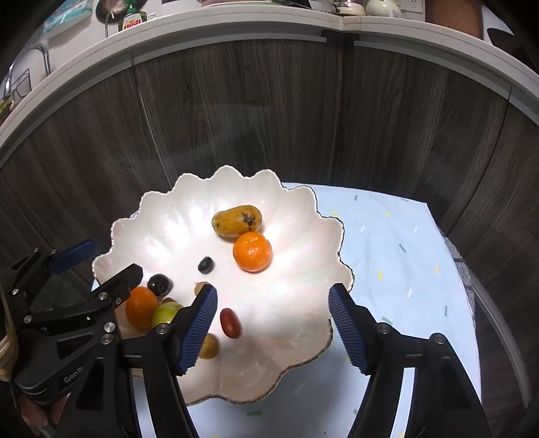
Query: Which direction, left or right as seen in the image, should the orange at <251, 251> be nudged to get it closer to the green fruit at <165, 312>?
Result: left
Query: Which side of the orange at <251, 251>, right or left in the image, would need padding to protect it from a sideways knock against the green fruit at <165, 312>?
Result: left
